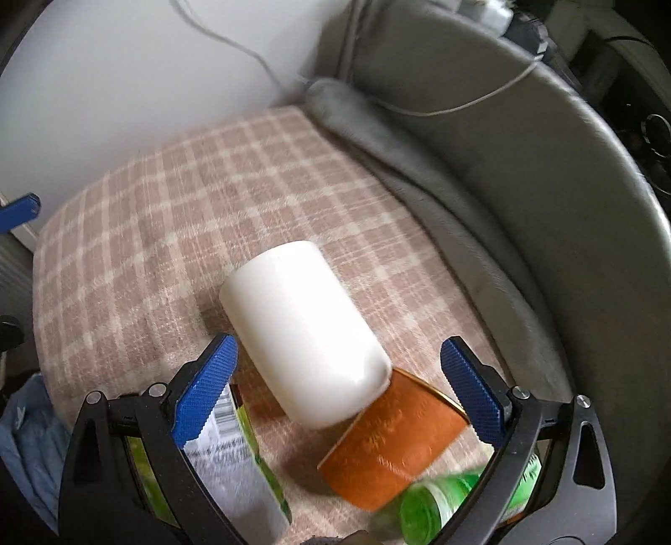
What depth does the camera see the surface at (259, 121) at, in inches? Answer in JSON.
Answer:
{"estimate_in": 11.2}
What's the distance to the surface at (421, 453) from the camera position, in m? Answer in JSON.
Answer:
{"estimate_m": 0.110}
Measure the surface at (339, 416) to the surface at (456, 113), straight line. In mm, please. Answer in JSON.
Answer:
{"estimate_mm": 268}
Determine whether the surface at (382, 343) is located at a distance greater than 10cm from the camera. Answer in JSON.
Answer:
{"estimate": true}
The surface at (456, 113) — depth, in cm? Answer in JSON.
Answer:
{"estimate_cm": 20.1}
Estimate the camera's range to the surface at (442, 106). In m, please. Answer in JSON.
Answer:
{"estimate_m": 0.212}
